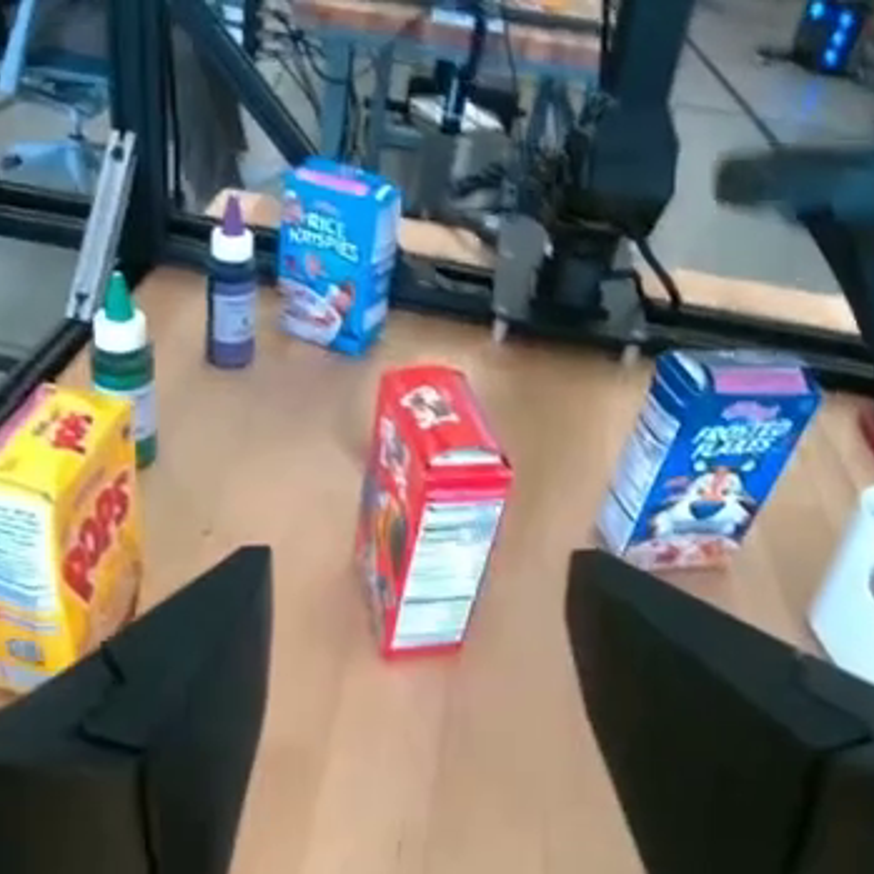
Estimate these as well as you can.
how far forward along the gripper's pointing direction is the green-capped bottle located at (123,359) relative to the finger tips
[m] Close to 0.331 metres.
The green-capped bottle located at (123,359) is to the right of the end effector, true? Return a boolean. false
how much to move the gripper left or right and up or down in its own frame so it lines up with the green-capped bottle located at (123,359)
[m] Move 0.134 metres left and 0.056 metres down.
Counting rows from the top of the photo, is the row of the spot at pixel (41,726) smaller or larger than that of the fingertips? The row number is larger for the spot at pixel (41,726).
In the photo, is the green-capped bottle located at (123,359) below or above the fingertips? In the photo, the green-capped bottle located at (123,359) is above the fingertips.
